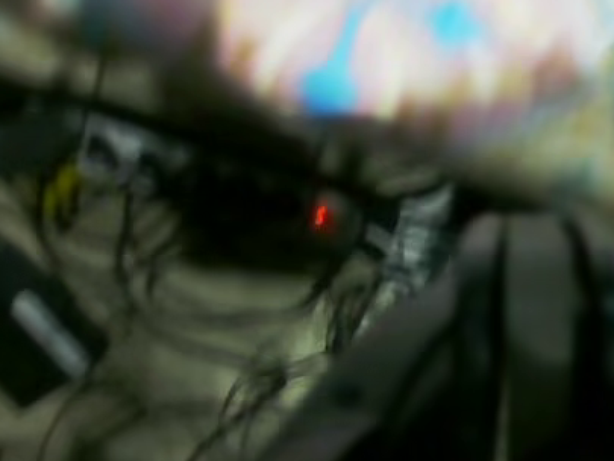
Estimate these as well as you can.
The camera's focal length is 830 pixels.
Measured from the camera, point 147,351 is 91.1 cm away.
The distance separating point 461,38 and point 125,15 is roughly 6.8 cm.
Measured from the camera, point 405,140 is 19.2 cm away.
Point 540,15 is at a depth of 18.7 cm.
